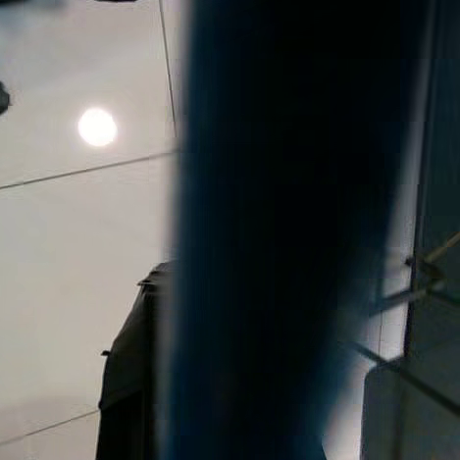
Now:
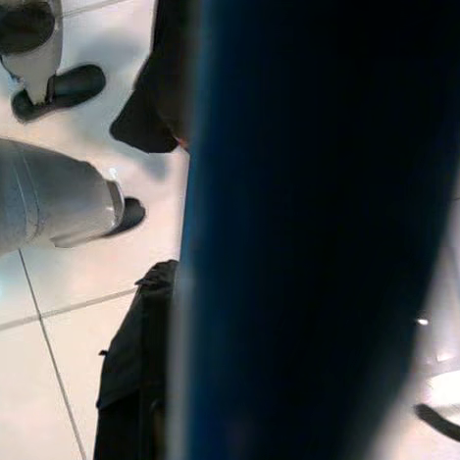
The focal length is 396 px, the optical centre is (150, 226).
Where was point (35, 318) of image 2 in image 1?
out of view
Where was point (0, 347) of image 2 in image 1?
out of view
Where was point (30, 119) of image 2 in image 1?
out of view
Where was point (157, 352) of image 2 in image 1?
on the gripper
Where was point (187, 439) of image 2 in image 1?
on the gripper
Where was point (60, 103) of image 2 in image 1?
out of view
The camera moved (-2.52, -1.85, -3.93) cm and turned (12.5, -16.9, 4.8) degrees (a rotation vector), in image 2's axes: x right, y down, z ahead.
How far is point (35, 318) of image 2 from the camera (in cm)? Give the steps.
In image 1: out of view, so can't triangulate
Estimated depth ≈ 72.9 cm
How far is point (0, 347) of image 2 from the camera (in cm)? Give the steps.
In image 1: out of view, so can't triangulate
Estimated depth ≈ 73.2 cm
